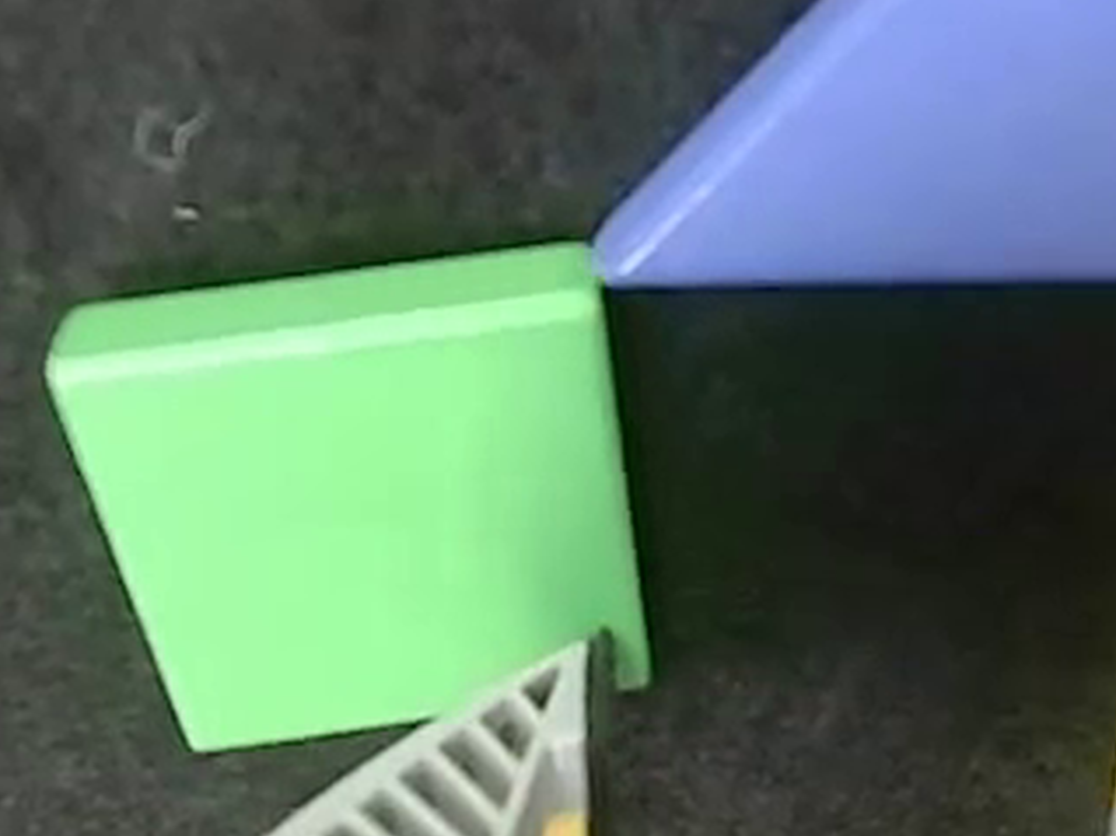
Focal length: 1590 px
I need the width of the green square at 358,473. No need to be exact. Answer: About 4 centimetres.
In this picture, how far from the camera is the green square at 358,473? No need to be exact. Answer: Estimated at 11 centimetres.
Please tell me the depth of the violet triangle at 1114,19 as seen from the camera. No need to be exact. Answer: Close to 9 centimetres.
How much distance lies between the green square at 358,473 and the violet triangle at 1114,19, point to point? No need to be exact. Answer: Looks like 6 centimetres.
